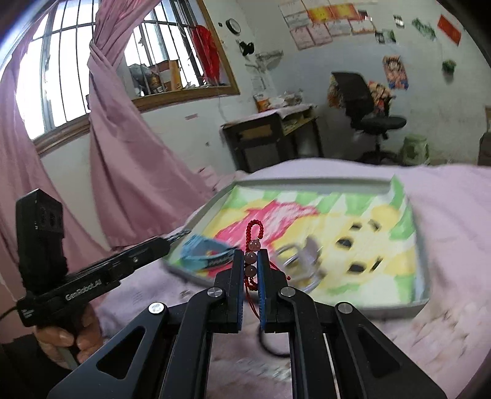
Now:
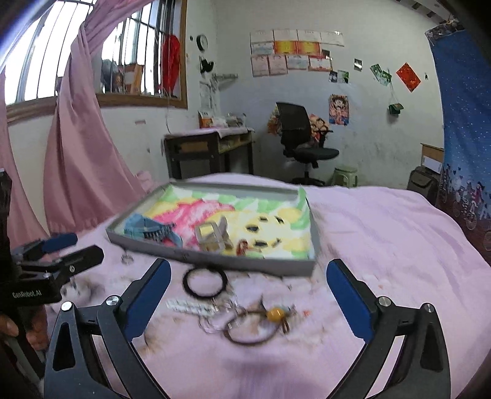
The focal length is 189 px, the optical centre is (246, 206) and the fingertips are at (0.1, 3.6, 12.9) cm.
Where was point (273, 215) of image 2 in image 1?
[366, 218]
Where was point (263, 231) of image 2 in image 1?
[359, 246]
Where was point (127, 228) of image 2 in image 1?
[185, 257]
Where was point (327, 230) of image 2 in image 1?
[430, 235]
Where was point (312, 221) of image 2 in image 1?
[416, 229]
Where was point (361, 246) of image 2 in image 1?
[469, 259]
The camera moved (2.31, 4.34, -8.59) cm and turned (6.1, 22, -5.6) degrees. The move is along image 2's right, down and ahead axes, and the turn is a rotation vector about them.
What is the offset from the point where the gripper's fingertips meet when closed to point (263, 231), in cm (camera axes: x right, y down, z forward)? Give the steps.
Match in image 1: (359, 246)
Lens distortion: too large to triangulate
Depth ≈ 33.6 cm
Right of the camera = (x - centre x) × depth / focal length = (263 - 246) × 33.6 / 189 = 3.0 cm
Down from the camera = (y - centre y) × depth / focal length = (231 - 206) × 33.6 / 189 = 4.4 cm
Offset = (right, down, depth) - fingertips = (3.0, 4.4, 33.6) - (0.1, 3.6, 12.9) = (2.9, 0.8, 20.7) cm
If I closed now, would that point be between the fingertips? no
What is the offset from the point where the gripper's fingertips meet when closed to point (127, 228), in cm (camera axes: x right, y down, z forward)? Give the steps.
Match in image 1: (185, 257)
Lens distortion: noticeable, but triangulation still works here
Without the rotation = (185, 257) rotated by (-6.1, -22, 5.6) degrees = (75, 283)
Parallax in y = 283 - 228 = 55 px
Pixels from centre = 283 - 206 = 77 px
Depth = (focal length × move down - pixels from centre × move ahead) / parallax = (189 × 4.34 - 77 × (-8.59)) / 55 = (820.26 - (-661.43)) / 55 = 1481.69 / 55 = 26.9 cm
Right of the camera ≈ -19.9 cm
Down from the camera ≈ 3.6 cm
Offset = (right, down, depth) - fingertips = (-19.9, 3.6, 26.9) - (0.1, 3.6, 12.9) = (-20.0, 0.0, 14.0) cm
If I closed now, would that point be between the fingertips? no
